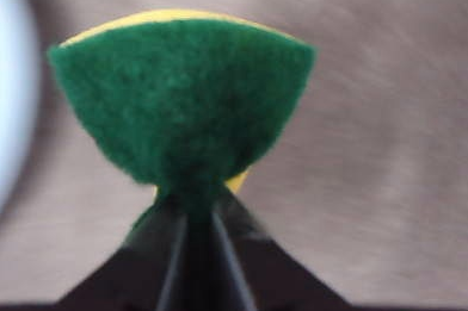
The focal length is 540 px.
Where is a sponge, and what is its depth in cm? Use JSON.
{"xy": [183, 93], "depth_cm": 12.3}
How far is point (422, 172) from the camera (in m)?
0.223
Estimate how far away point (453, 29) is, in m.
0.233
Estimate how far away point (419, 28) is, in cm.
23.4
